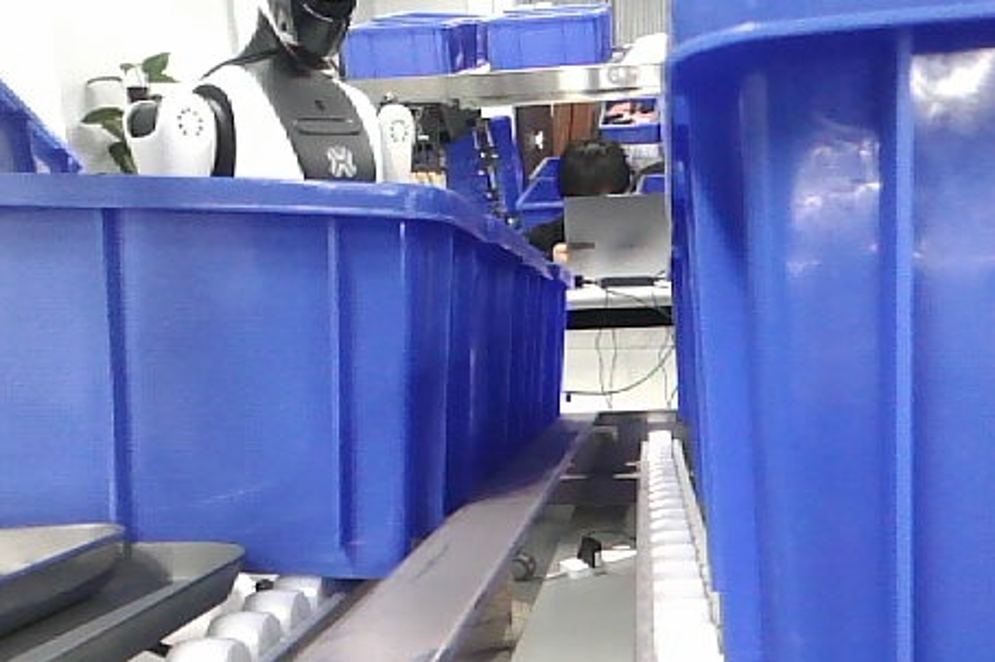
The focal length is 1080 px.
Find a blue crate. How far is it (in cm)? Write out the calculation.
Position in the image: (180, 359)
Edges: (209, 537), (218, 179)
Apparent size = √((218 - 209)² + (537 - 179)²) = 358 px
True size ≈ 15.6 cm
Depth = focal length × true size / apparent size = 1080 × 15.6 / 358 = 47.1 cm
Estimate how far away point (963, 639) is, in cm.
22.5
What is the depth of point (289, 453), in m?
0.475
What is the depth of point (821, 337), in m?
0.218
